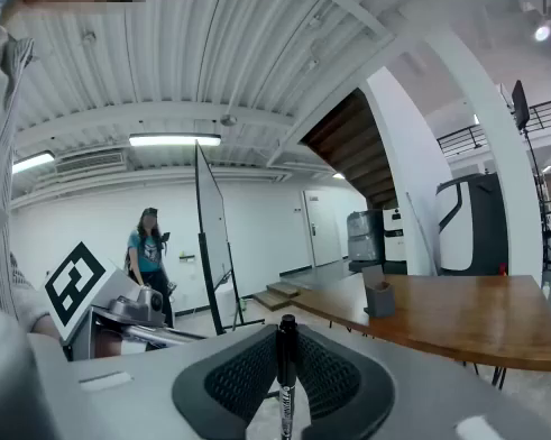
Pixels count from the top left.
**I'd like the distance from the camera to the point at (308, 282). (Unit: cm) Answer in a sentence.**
From where the picture was taken, the point at (308, 282) is about 269 centimeters away.

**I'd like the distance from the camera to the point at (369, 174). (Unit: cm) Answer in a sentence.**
From where the picture was taken, the point at (369, 174) is about 282 centimeters away.

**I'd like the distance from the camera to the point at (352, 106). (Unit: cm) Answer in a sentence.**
From where the picture was taken, the point at (352, 106) is about 188 centimeters away.

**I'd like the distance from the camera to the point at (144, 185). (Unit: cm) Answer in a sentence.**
From where the picture was taken, the point at (144, 185) is about 274 centimeters away.

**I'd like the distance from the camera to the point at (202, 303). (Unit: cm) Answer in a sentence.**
From where the picture was taken, the point at (202, 303) is about 269 centimeters away.

